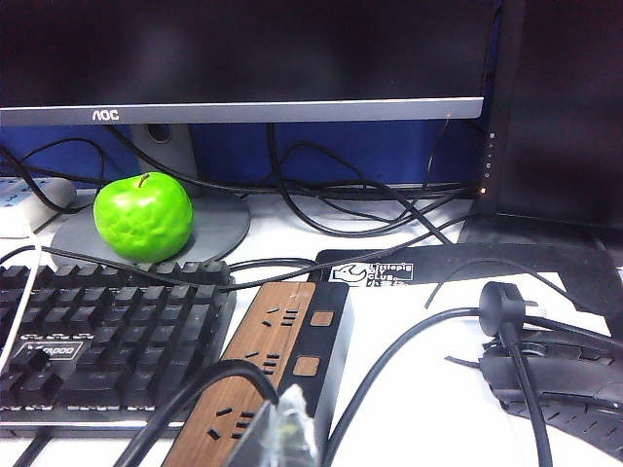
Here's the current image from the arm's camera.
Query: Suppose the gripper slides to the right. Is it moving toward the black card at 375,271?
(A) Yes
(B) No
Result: (A)
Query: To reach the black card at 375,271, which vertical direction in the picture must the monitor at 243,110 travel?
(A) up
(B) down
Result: (B)
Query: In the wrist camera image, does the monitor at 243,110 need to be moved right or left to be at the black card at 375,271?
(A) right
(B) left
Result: (A)
